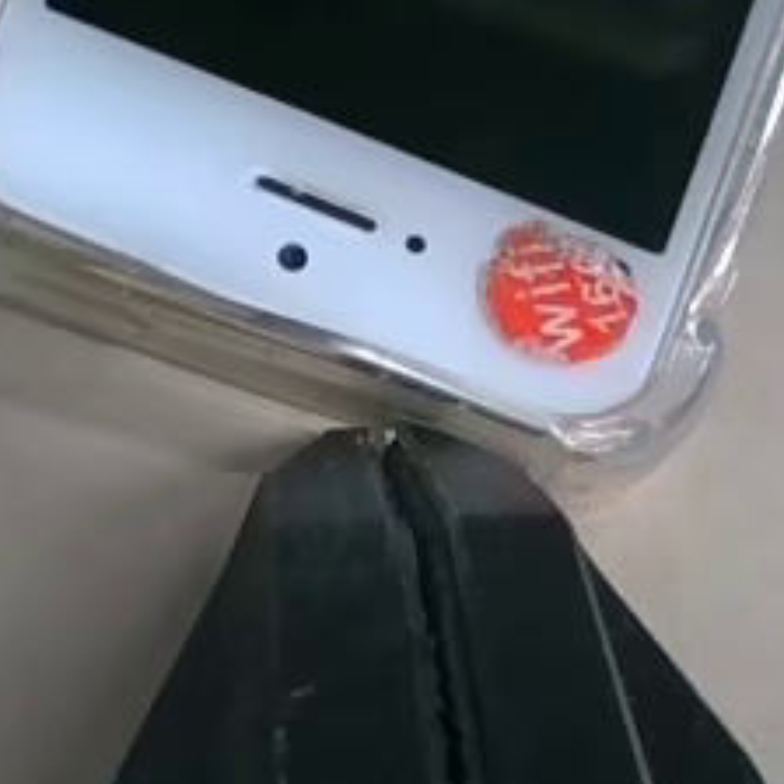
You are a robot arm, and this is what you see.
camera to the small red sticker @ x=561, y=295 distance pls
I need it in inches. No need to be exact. 4 in
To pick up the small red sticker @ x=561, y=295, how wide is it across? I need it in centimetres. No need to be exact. 1 cm
